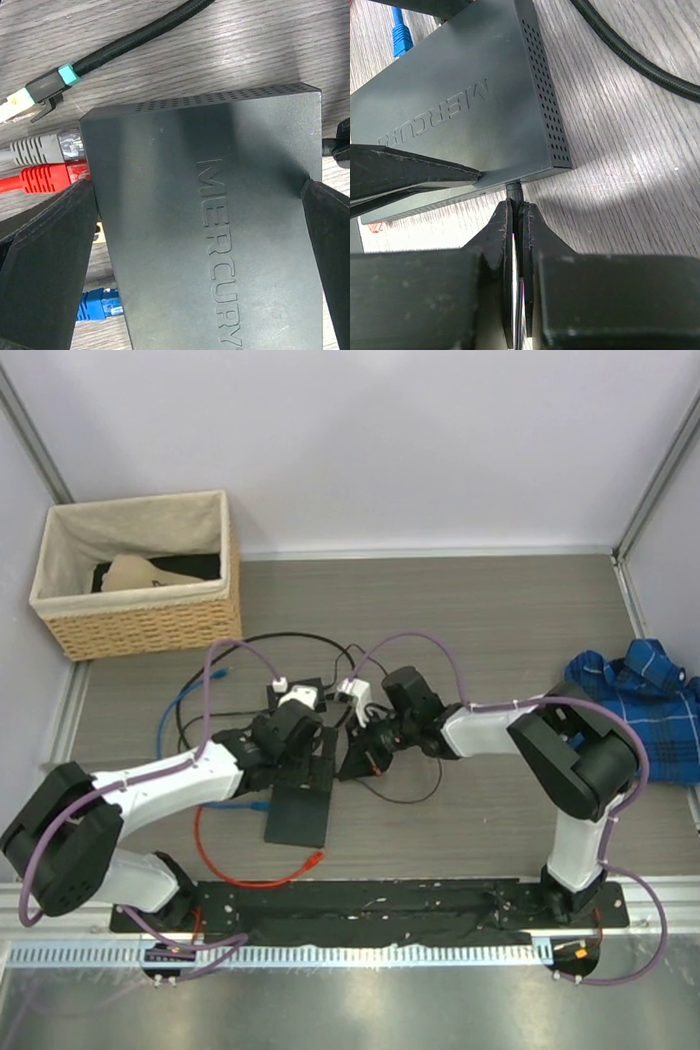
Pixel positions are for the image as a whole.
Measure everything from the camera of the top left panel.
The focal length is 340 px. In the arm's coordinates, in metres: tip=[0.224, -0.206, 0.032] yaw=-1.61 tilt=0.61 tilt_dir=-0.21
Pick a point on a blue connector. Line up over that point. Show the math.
Blue connector: pixel (97, 305)
Where the gripper would land: (204, 187)
Offset right in the picture ~ -0.051 m
Offset up in the picture ~ -0.065 m
Picture right, in the arm's axes = (cos(yaw), sin(yaw)) = (cos(-1.61), sin(-1.61)) = (-0.039, -0.999)
Picture up, in the arm's axes = (-sin(yaw), cos(yaw)) = (0.999, -0.039)
Move = offset right * picture right + offset up * picture up = -0.051 * (-0.039, -0.999) + (-0.065) * (0.999, -0.039) = (-0.063, 0.053) m
New position = tip + move = (0.224, -0.206) + (-0.063, 0.053) = (0.161, -0.153) m
Length of the move = sqrt((-0.063)**2 + 0.053**2) = 0.082 m
Lined up already (within 0.02 m)? 0.082 >= 0.02, so no
